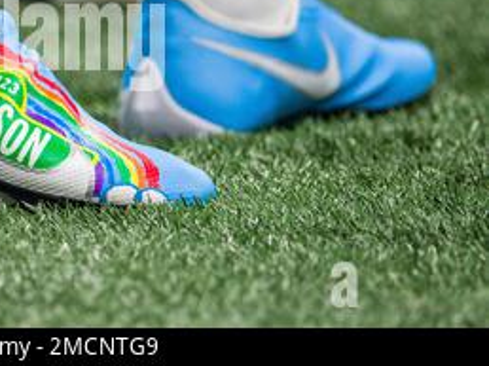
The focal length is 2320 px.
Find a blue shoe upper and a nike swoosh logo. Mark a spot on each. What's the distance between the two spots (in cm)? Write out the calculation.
Blue shoe upper: pixel (279, 67), depth: about 156.6 cm
Nike swoosh logo: pixel (289, 71), depth: about 157.0 cm
Offset across the image: about 0.7 cm
Depth offset = 157.0 - 156.6 = 0.4 cm
Straight-line distance = sqrt(offset across the image^2 + depth offset^2) = sqrt(0.7^2 + 0.4^2) = 0.8 cm
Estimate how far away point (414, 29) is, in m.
1.932
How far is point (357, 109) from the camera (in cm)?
162.3
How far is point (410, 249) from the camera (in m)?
1.222
